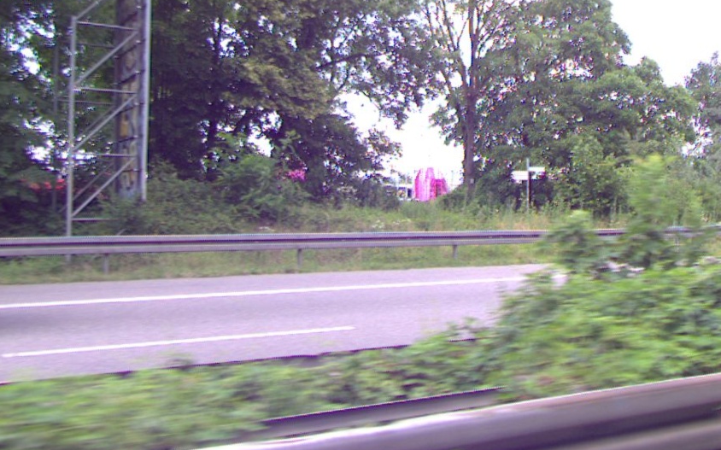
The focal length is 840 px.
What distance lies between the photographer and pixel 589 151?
25801mm

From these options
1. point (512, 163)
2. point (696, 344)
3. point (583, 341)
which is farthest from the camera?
point (512, 163)

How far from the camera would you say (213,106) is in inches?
1031

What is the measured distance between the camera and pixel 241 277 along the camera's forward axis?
1519 centimetres

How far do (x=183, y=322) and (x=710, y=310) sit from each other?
7.67 m

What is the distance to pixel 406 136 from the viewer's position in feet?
99.6

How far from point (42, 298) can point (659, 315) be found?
7984mm

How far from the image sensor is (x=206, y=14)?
26.9 metres

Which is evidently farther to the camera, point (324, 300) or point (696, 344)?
point (324, 300)

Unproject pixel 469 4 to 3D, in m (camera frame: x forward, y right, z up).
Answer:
(45.66, 6.01, 11.67)

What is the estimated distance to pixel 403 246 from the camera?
2057 centimetres

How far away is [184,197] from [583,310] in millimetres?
16930

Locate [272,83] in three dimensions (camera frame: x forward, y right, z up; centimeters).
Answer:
(2466, -258, 402)

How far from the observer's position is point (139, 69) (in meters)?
17.0

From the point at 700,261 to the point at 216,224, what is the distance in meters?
16.2

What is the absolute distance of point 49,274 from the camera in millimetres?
10169

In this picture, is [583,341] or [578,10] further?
[578,10]

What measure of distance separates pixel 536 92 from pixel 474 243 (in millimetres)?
22894

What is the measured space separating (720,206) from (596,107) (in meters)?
11.7

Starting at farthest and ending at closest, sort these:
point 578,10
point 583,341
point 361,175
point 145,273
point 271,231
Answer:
point 578,10 > point 361,175 > point 271,231 > point 145,273 > point 583,341

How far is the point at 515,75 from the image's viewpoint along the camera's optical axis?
4341 cm

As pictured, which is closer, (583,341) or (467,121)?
(583,341)

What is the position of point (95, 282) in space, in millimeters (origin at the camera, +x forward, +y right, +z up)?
(14508, -4499, -917)
